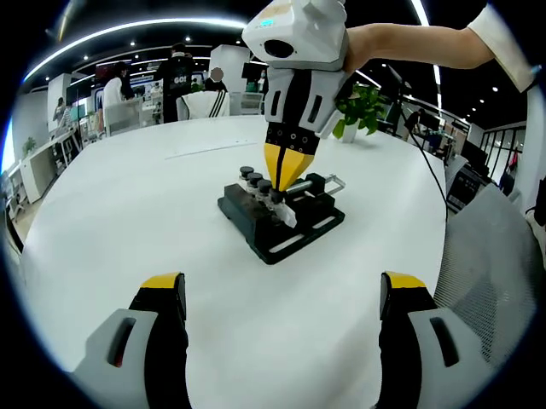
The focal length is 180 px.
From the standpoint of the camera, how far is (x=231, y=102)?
1.08m

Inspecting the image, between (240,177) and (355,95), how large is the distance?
0.572ft

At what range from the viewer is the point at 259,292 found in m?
0.16

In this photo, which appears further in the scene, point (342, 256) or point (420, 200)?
point (420, 200)

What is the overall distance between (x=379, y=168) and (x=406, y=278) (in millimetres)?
540

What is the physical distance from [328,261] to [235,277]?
10.9 centimetres

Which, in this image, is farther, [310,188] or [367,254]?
[310,188]

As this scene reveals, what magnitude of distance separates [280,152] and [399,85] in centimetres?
217.0

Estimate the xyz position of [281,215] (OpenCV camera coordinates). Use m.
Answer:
(0.002, 0.018, 0.203)

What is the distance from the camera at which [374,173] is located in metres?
0.48

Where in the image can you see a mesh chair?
(490, 256)

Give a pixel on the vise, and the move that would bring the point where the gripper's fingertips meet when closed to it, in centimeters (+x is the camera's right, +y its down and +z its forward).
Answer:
[287, 224], offset (0.5, -2.9, 8.9)

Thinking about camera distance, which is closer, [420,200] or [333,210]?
[333,210]

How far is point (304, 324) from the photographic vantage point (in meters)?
0.13

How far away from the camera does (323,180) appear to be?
0.28 metres

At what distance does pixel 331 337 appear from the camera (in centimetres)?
12.1

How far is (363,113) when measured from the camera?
64.8 cm

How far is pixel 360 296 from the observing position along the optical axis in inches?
6.25

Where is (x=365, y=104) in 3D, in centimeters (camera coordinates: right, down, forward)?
(36.8, -40.4, 63.2)
